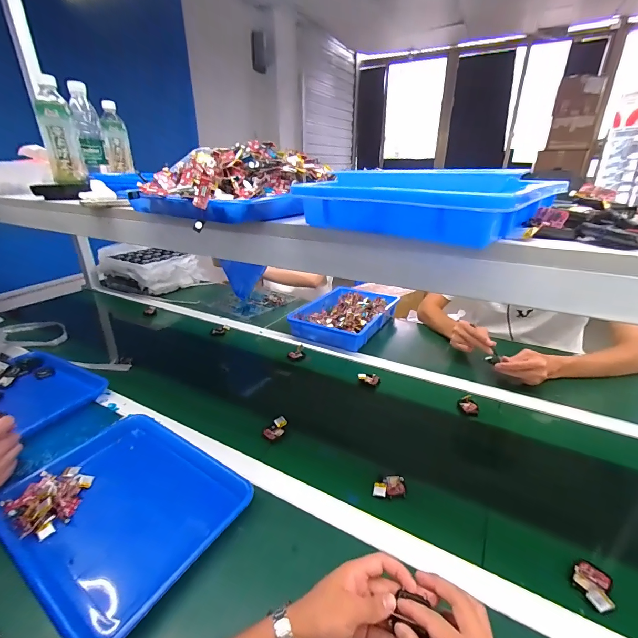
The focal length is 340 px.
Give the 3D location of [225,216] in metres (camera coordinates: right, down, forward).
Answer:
(-0.100, -0.109, 0.365)

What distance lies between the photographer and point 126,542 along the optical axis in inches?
19.01

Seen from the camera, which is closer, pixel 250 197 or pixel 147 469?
pixel 250 197

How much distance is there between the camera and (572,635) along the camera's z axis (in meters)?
0.375

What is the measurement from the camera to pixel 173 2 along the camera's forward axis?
1.723 m

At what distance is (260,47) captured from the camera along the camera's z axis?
2297 millimetres

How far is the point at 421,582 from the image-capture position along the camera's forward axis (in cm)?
36.5

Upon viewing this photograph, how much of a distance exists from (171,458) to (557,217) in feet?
2.130

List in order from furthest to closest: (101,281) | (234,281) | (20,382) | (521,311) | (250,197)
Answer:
1. (101,281)
2. (234,281)
3. (521,311)
4. (20,382)
5. (250,197)

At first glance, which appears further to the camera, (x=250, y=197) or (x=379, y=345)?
(x=379, y=345)

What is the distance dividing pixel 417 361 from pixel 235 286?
0.649 metres

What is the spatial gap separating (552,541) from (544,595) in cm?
7.4

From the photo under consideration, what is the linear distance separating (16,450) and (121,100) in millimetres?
1699

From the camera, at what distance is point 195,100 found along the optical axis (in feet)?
6.862

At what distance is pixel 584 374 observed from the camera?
0.793 meters

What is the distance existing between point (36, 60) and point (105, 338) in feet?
3.284

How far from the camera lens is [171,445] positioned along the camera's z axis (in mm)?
619

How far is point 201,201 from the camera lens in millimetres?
350

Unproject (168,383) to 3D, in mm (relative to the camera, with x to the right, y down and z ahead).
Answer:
(-412, 178, 932)

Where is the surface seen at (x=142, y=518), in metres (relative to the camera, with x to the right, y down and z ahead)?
(-0.267, 0.303, 0.515)

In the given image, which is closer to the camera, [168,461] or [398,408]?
[168,461]

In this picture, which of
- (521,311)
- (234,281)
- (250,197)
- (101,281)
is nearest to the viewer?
(250,197)

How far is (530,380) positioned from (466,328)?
17.7 centimetres
